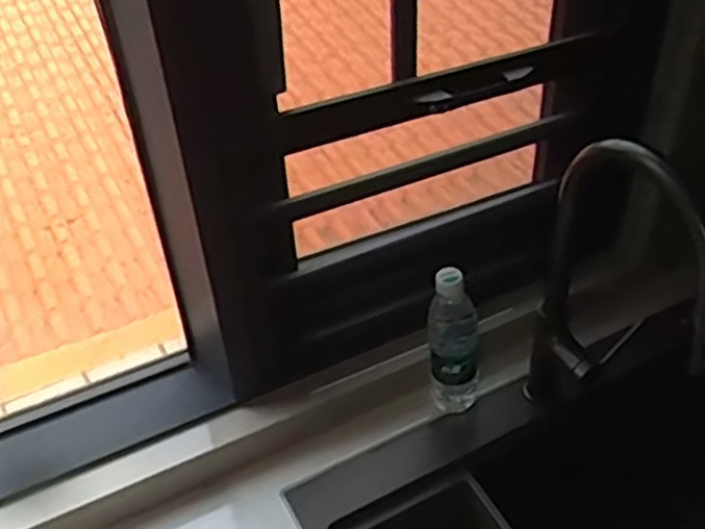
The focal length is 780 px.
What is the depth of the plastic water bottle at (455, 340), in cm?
100.4
